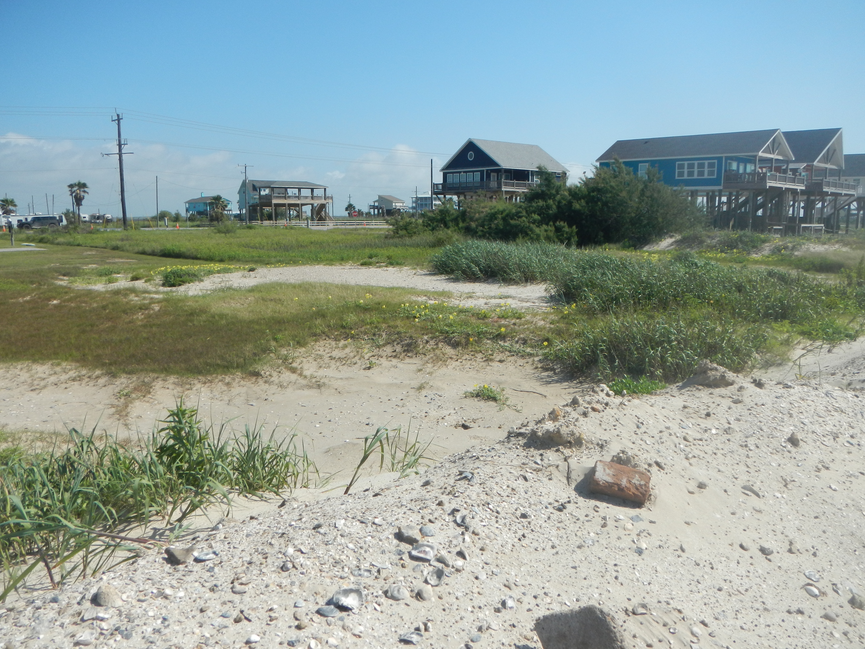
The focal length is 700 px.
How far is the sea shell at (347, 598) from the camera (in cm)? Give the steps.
Edges: (328, 599), (363, 602)
True size: about 9.0 cm
Size in the image = sqrt((363 - 328)^2 + (602 - 599)^2) = 35 px
Distance = focal length * true size / size in the image = 700 * 9.0 / 35 = 180.0 cm
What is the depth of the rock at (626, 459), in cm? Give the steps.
Edges: (611, 458), (639, 465)
True size: about 10.6 cm
Size in the image = sqrt((639 - 611)^2 + (465 - 458)^2) = 29 px
Distance = focal length * true size / size in the image = 700 * 10.6 / 29 = 255.9 cm
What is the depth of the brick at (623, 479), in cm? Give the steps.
Edges: (591, 476), (650, 490)
True size: about 22.8 cm
Size in the image = sqrt((650 - 591)^2 + (490 - 476)^2) = 61 px
Distance = focal length * true size / size in the image = 700 * 22.8 / 61 = 261.6 cm
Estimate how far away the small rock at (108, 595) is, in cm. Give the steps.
Edges: (91, 599), (121, 599)
True size: about 8.6 cm
Size in the image = 121 - 91 = 30 px
Distance = focal length * true size / size in the image = 700 * 8.6 / 30 = 200.7 cm
